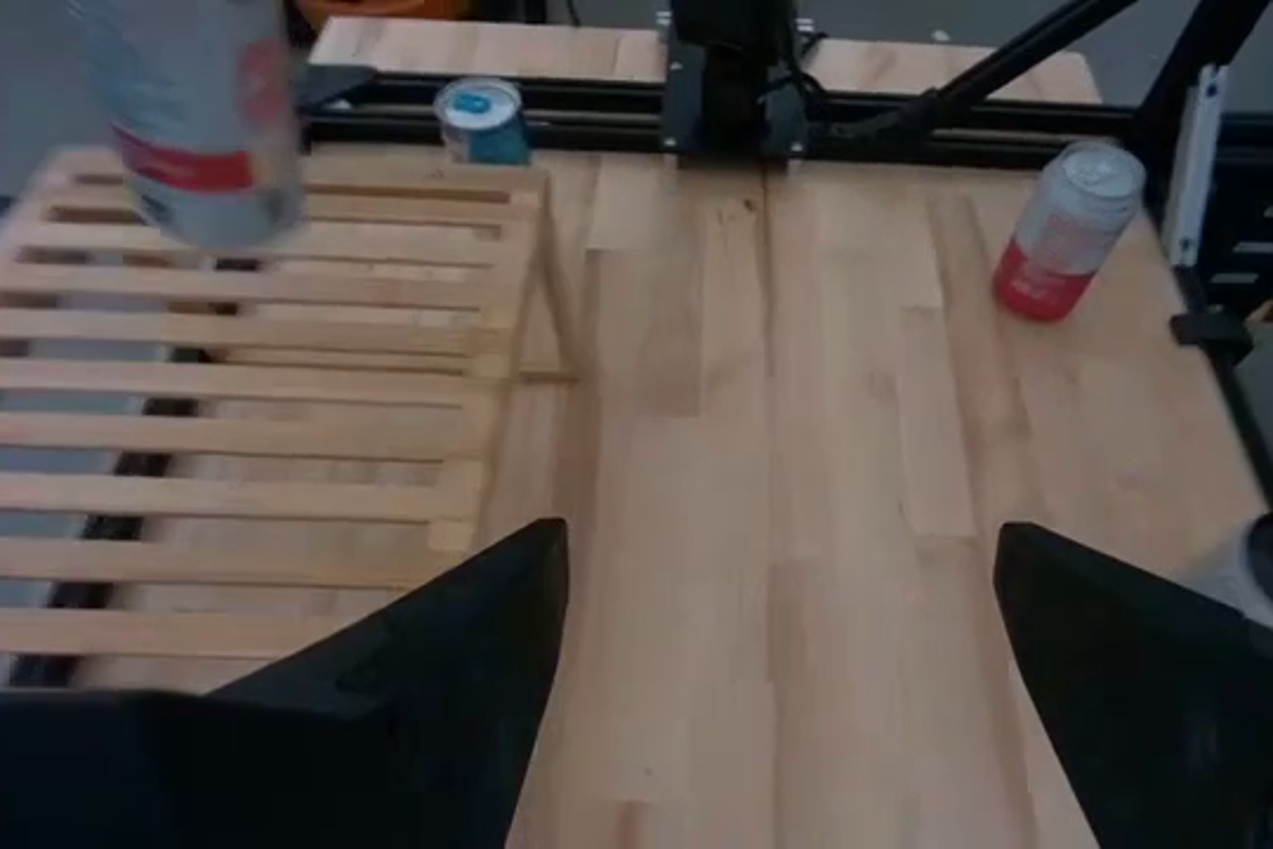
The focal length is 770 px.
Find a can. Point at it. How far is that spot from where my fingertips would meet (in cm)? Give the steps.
Where the fingertips would meet: at (802, 565), depth ≈ 11.0 cm
Can: at (1090, 187), depth ≈ 48.5 cm
Ahead = object depth − fingertip depth = 48.5 − 11.0 = 37.5 cm
Right of the fingertips ≈ 21.9 cm
Down from the fingertips ≈ -17.5 cm
Straight-line distance = √(ahead² + right² + down²) = √(37.5² + 21.9² + (-17.5)²) = 46.8 cm
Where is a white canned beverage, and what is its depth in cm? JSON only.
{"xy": [189, 57], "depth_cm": 23.4}
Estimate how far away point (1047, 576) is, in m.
0.10
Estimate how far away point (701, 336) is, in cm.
55.8
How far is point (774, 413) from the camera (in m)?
0.53
